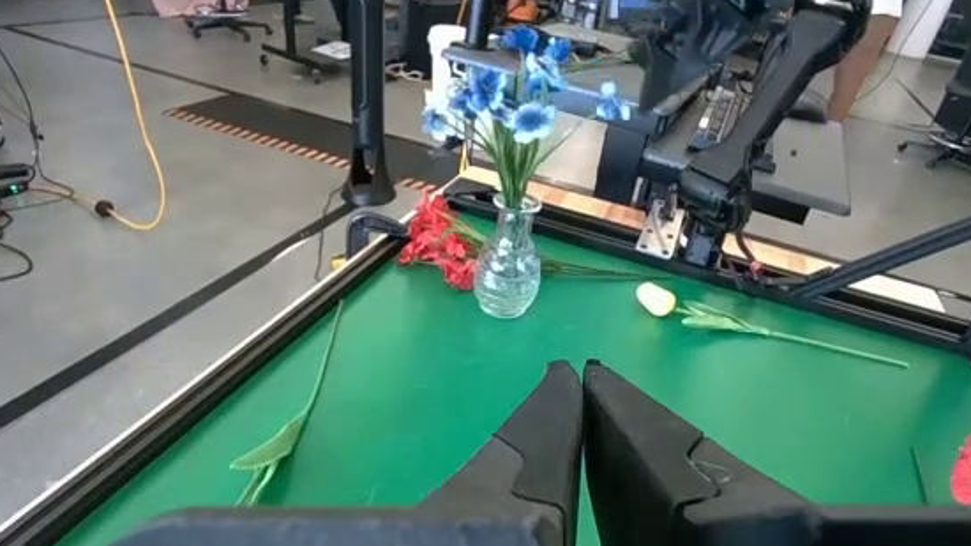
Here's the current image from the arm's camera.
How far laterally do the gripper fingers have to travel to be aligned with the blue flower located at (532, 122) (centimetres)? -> left: 1.1
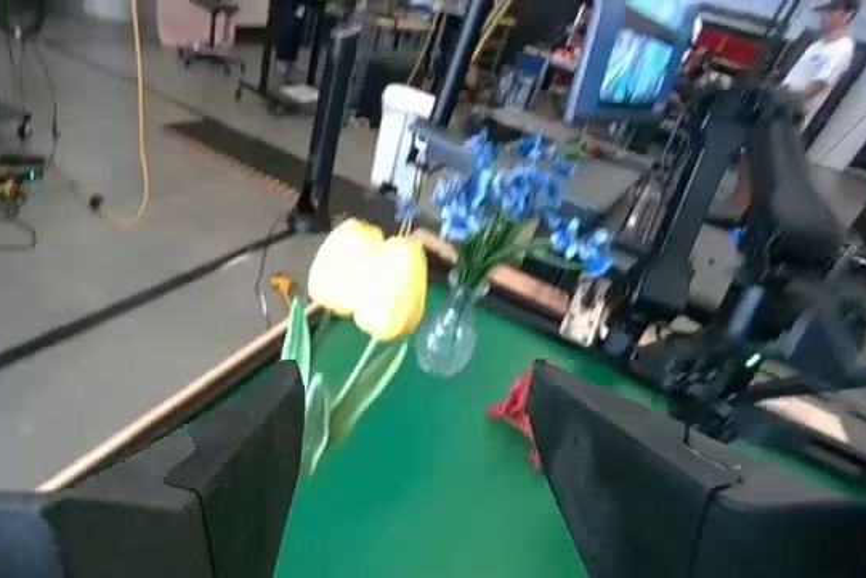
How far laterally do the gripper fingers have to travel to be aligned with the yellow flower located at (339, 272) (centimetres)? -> left: 2.8
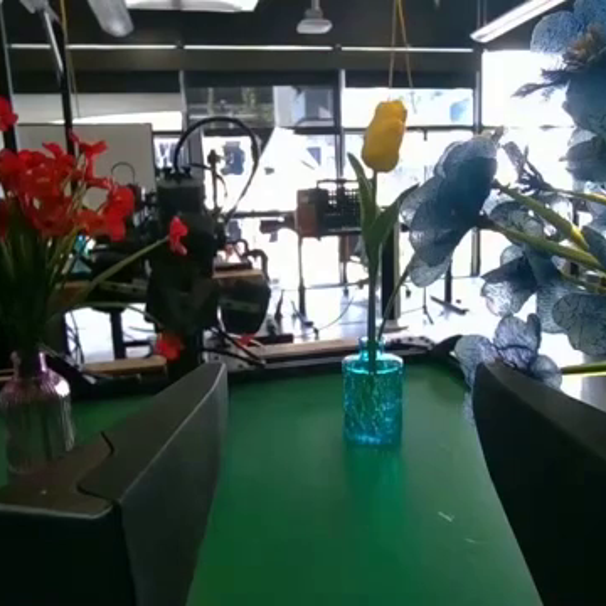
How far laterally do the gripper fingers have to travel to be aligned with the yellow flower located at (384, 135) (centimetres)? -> right: 4.8
